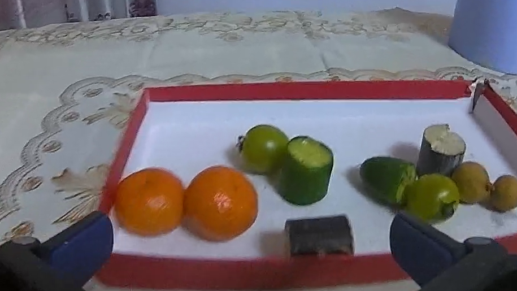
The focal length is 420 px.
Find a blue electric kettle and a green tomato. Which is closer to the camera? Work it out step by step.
Blue electric kettle: pixel (507, 21), depth ≈ 46.5 cm
Green tomato: pixel (262, 146), depth ≈ 29.4 cm
Comparison: 29.4 < 46.5
Closer to the camera: green tomato
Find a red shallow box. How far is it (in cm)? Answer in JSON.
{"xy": [183, 130], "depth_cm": 35.8}
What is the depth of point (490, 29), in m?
0.481
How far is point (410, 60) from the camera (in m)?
0.496
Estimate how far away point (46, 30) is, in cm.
61.1
